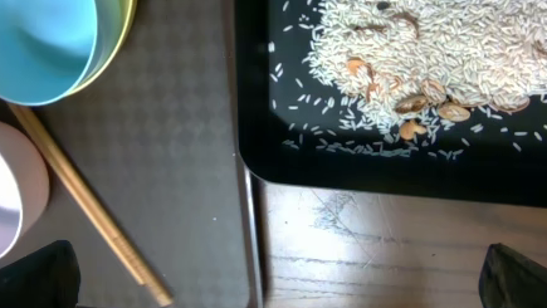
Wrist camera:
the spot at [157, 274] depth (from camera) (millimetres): 355
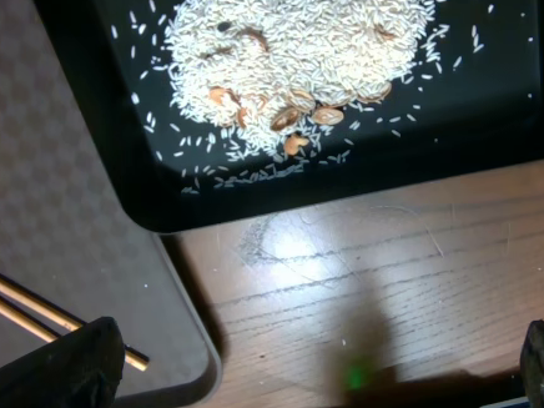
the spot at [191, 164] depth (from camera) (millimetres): 278
